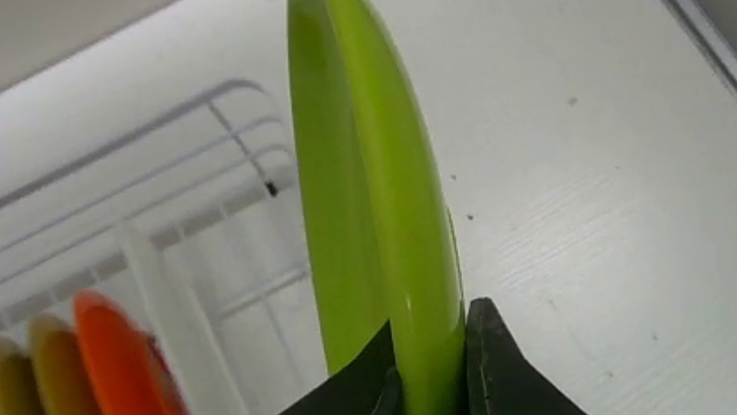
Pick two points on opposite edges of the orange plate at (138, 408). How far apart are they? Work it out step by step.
Actual size ~ 3.1 cm
Edge pixels: (92, 386), (153, 356)
Size in pixels = sqrt((153 - 92)**2 + (386 - 356)**2) = 68 px
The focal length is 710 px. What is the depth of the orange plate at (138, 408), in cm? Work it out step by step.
Distance = focal length * actual size / size in pixels = 710 * 3.1 / 68 = 32.4 cm
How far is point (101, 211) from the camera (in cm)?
47.2
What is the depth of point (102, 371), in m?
0.309
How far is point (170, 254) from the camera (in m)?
0.464
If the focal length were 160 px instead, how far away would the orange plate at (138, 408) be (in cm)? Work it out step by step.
Distance = focal length * actual size / size in pixels = 160 * 3.1 / 68 = 7.3 cm
